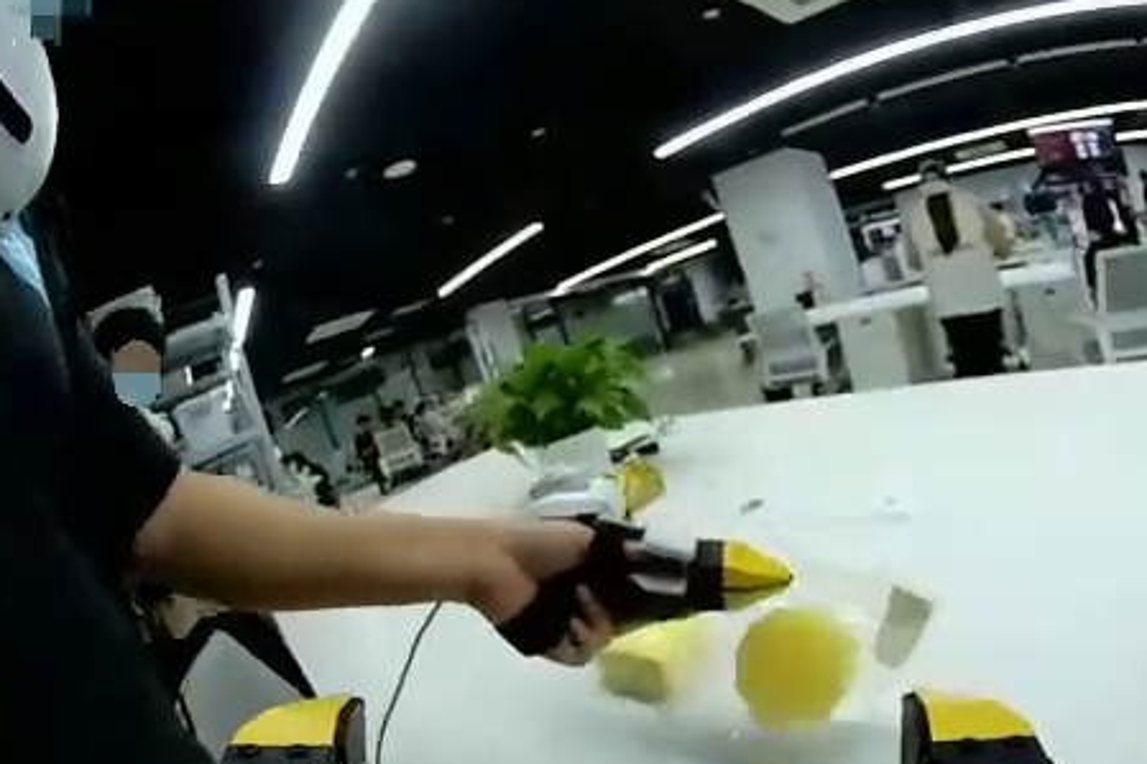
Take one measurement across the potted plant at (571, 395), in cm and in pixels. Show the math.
Physical size ≈ 28.9 cm
Endpoints: (524, 455), (615, 341)
Apparent size = √((615 − 524)² + (455 − 341)²) = 146 px
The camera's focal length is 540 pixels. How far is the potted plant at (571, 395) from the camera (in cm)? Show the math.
Depth = focal length × physical size / apparent size = 540 × 28.9 / 146 = 106.9 cm
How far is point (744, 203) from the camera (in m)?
5.033
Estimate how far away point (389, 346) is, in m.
5.354
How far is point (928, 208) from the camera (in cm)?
210.2
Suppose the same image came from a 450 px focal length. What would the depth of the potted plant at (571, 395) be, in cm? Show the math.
Depth = focal length × physical size / apparent size = 450 × 28.9 / 146 = 89.1 cm
